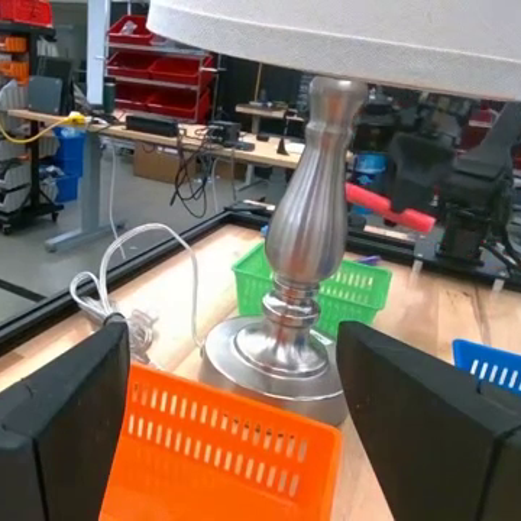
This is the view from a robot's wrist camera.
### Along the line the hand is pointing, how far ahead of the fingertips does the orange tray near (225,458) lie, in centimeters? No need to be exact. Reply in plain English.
Only counting the approach direction, the orange tray near (225,458) is forward of the fingertip plane by 14 centimeters.

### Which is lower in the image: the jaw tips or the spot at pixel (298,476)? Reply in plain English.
In the image, the spot at pixel (298,476) appears lower than the jaw tips.

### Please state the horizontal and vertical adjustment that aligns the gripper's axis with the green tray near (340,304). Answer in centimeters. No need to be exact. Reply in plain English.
Aligning the claw with the green tray near (340,304) in the tool frame takes 13 centimeters right and 13 centimeters down.

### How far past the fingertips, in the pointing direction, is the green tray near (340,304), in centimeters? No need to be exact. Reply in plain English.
Ignoring sideways offset, the green tray near (340,304) is ahead of the fingertips along the gripper's pointing direction by 31 centimeters.

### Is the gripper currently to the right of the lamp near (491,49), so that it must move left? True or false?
False

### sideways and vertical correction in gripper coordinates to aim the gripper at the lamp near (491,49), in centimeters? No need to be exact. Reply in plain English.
Aligning the claw with the lamp near (491,49) in the gripper's own frame takes 11 centimeters right and 7 centimeters up.

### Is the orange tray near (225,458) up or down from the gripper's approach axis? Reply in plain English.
In the tool frame, the vertical direction toward the orange tray near (225,458) is down.

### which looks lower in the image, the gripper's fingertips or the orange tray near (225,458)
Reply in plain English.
The orange tray near (225,458) is lower in the image.

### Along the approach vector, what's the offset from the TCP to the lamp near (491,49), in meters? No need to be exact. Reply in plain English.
The remaining forward travel before the fingers are even with the lamp near (491,49) is 0.11 meters.

